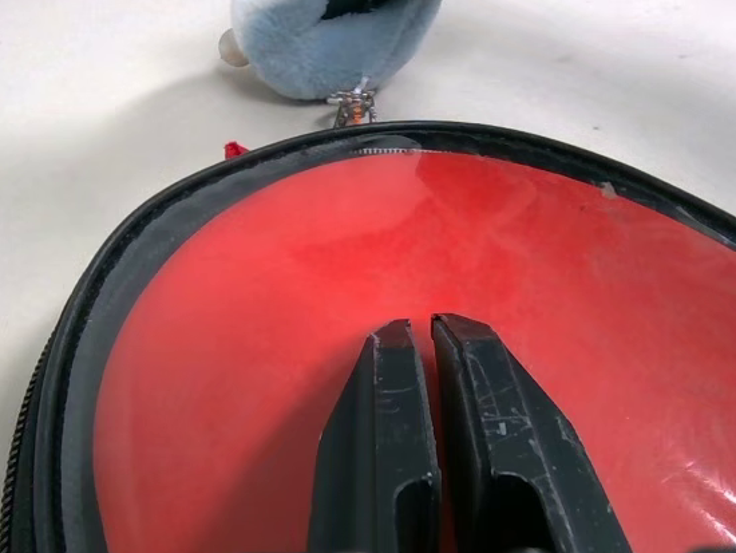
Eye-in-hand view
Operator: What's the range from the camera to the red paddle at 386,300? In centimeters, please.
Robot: About 11.8 cm
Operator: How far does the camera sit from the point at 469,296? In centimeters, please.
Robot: About 12.3 cm
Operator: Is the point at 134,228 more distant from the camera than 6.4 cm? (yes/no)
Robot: Yes
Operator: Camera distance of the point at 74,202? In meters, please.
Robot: About 0.154 m
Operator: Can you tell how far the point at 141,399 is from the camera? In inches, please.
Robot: About 3.7 in
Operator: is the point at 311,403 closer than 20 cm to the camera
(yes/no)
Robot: Yes
